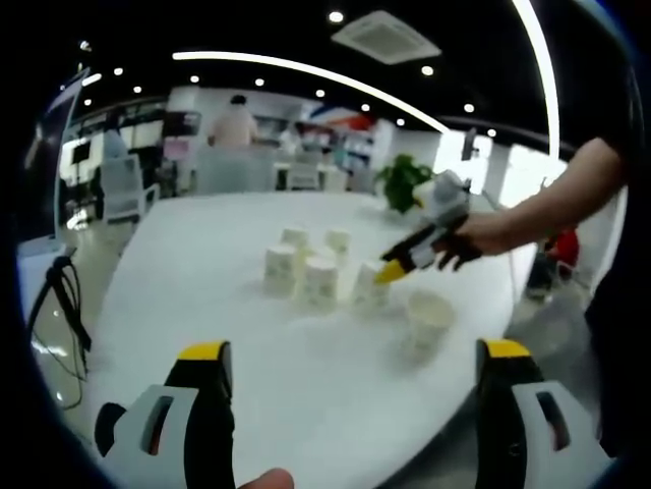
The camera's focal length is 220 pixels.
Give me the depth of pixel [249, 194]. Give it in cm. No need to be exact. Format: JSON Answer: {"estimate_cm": 104}
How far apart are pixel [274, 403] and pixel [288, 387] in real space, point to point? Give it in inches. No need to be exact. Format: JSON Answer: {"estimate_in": 1}
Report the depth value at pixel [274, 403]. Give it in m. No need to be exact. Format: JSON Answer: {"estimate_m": 0.19}
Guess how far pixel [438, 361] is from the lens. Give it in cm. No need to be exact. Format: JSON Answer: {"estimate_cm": 28}
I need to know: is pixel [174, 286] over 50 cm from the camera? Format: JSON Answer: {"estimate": false}
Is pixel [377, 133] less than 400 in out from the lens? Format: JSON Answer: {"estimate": true}
